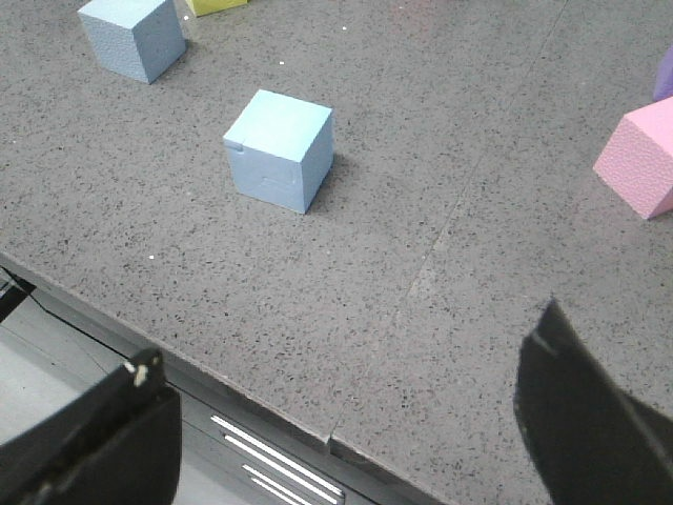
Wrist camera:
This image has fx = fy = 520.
Relative to the end effector, the block at pixel (279, 146) falls on the left.
The approach-axis offset between the TCP and the block at pixel (279, 146) is 26.6 cm.
